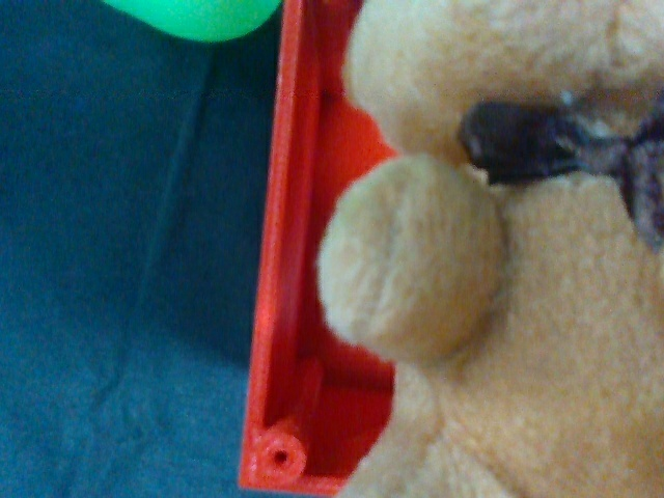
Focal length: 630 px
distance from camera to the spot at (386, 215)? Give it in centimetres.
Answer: approx. 6.8 cm
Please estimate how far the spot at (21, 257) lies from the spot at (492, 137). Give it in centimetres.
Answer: approx. 16.9 cm
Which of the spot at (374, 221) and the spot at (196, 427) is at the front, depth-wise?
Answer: the spot at (374, 221)
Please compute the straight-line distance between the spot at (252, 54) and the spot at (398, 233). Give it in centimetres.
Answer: approx. 14.4 cm
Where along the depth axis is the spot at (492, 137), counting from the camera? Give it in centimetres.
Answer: approx. 7.4 cm
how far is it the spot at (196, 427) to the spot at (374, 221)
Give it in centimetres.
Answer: approx. 14.8 cm
